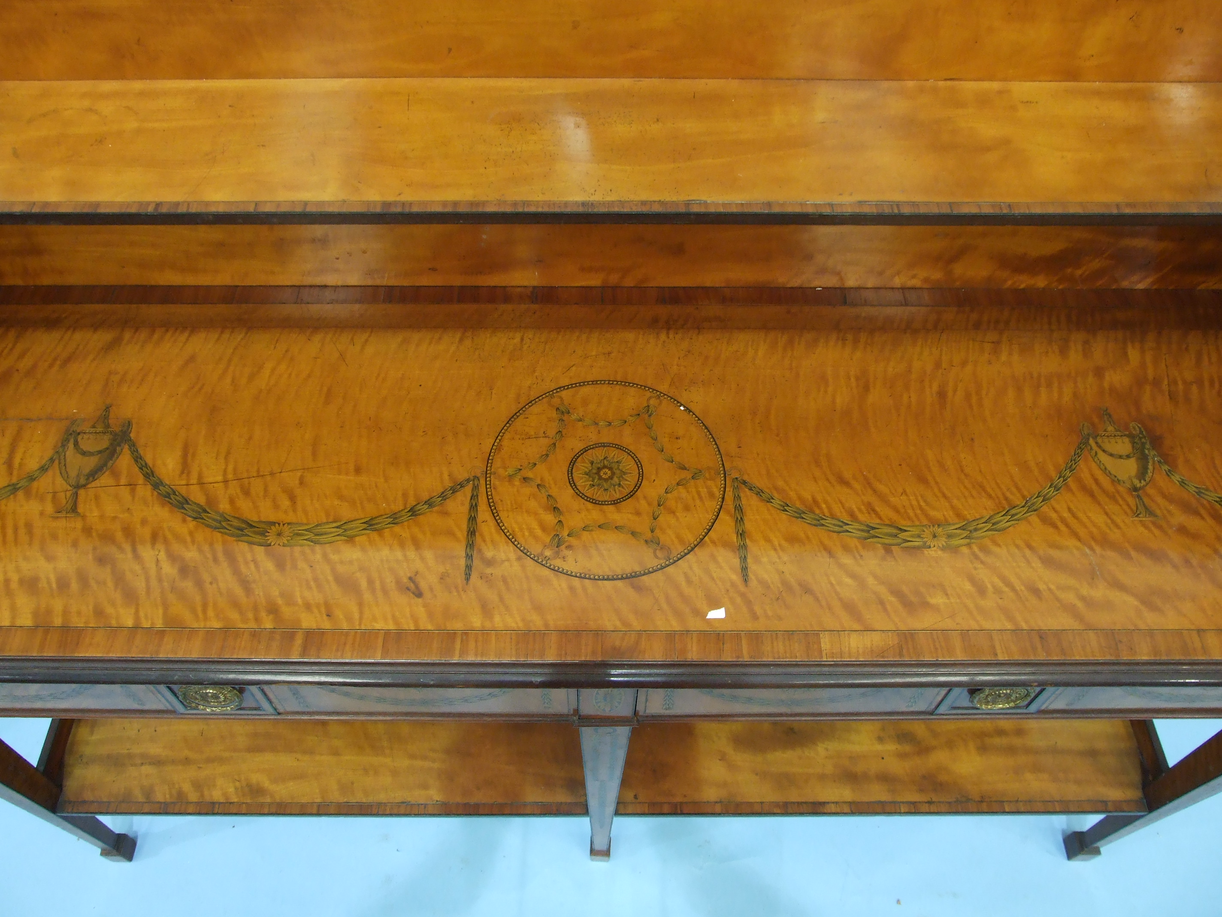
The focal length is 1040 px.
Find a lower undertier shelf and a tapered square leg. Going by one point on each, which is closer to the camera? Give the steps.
Lower undertier shelf: at (558, 770), depth ≈ 127.3 cm
Tapered square leg: at (603, 780), depth ≈ 110.7 cm
Compare the depths: 110.7 < 127.3
Closer to the camera: tapered square leg
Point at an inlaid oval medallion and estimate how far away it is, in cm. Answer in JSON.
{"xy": [605, 479], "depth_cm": 98.2}
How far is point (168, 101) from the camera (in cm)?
94.4
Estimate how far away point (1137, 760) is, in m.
1.28
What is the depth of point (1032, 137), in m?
0.94
